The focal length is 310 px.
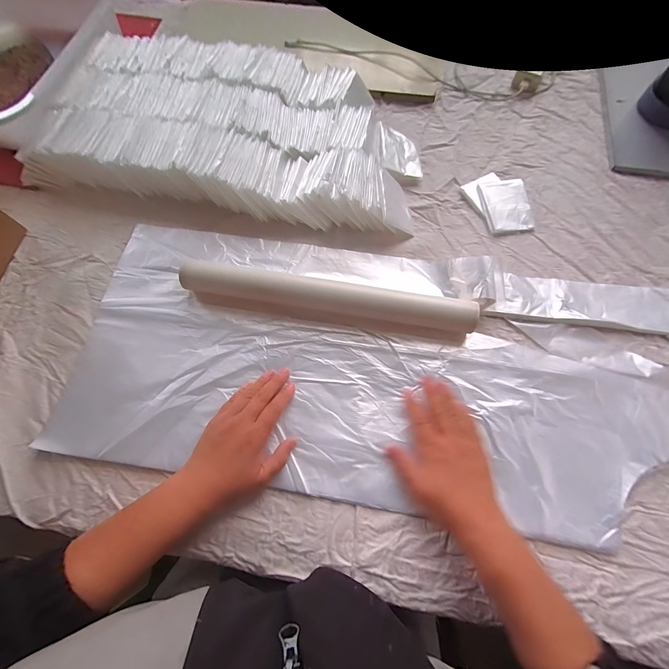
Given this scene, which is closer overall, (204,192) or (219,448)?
(219,448)

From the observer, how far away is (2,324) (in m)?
0.396

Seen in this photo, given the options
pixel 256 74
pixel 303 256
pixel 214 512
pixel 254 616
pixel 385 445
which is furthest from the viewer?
pixel 256 74

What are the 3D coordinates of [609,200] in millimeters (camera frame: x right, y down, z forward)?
(412, -200, 468)

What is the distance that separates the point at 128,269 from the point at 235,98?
0.293m

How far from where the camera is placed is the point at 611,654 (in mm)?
239

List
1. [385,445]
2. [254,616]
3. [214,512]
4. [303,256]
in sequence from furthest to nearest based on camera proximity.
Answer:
[303,256], [385,445], [214,512], [254,616]

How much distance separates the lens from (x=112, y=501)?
33.6cm

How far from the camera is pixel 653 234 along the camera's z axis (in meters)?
0.444

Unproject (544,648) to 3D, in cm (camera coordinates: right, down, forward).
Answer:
(15.9, 23.7, 23.6)

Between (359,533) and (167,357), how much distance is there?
295 mm

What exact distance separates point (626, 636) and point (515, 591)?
147 mm

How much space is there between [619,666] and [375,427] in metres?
0.251

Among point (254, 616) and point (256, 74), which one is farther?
point (256, 74)

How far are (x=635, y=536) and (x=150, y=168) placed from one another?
0.711 meters

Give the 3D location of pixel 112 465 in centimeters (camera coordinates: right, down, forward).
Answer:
(-24.4, 14.4, 34.4)

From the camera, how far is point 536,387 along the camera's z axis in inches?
14.36

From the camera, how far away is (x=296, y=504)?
0.331 meters

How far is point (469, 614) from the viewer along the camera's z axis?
0.990ft

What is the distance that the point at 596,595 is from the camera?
29.9 centimetres

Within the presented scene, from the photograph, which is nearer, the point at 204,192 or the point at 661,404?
the point at 661,404

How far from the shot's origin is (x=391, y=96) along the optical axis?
1.799 ft

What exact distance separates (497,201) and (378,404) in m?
0.349
